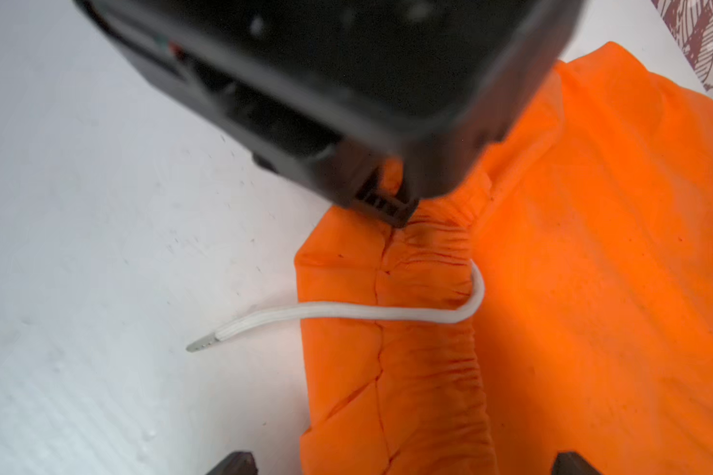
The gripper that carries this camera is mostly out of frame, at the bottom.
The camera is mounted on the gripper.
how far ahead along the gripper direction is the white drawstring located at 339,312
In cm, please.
5.8
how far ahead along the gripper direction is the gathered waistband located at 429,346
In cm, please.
5.4
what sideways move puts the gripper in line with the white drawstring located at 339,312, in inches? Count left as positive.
+1.1
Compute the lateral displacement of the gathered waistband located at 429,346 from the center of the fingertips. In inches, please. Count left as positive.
-0.5
